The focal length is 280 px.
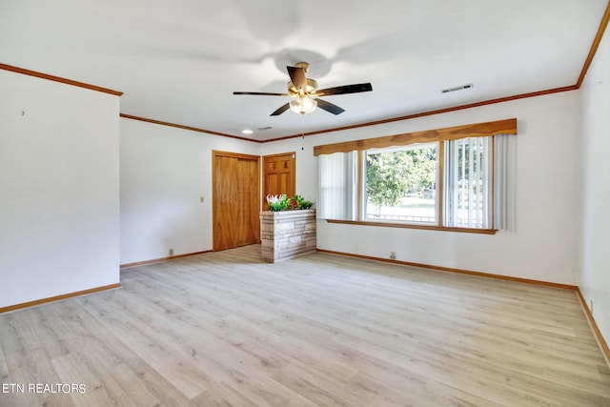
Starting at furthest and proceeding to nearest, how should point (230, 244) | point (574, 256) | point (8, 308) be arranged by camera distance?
point (230, 244) > point (574, 256) > point (8, 308)

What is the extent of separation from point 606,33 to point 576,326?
2.53m

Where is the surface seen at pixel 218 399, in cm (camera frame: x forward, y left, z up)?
(173, 53, -121)

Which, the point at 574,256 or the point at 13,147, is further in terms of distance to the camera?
the point at 574,256

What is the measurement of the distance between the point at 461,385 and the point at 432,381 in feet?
0.59

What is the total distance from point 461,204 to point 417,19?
295 cm

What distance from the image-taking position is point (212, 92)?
378cm

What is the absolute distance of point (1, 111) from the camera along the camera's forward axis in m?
2.94

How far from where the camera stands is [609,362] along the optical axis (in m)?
2.03

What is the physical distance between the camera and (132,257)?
4.85 meters

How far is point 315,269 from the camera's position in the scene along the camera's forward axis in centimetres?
471

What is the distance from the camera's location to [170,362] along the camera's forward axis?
6.89 ft

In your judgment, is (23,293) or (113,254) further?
(113,254)

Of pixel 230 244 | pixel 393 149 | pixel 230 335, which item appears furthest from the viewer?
pixel 230 244

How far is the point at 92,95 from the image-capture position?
354 centimetres

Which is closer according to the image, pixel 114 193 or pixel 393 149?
pixel 114 193

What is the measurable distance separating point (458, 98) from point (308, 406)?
4183 mm

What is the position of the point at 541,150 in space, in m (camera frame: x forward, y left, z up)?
(3.75, -3.17, 0.71)

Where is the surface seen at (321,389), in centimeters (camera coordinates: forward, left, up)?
(182, -11, -121)

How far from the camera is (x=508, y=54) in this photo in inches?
109

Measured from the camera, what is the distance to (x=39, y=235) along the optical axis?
315cm

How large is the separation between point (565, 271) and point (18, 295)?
6506 millimetres

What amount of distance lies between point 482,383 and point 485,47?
2.82m
